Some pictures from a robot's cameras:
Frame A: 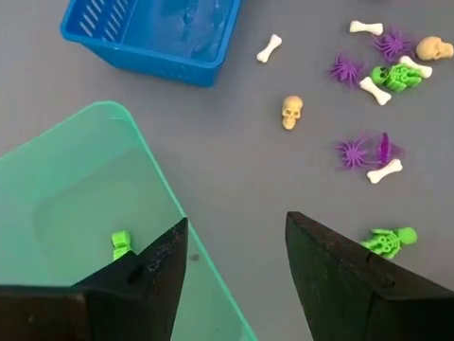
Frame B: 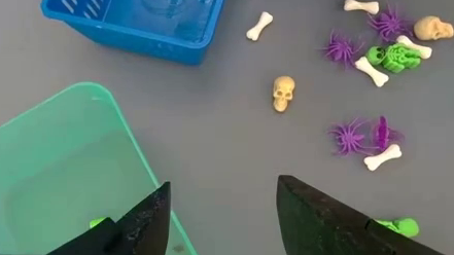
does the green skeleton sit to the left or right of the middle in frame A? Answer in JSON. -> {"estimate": "right"}
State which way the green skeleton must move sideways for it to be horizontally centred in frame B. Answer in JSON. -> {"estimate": "left"}
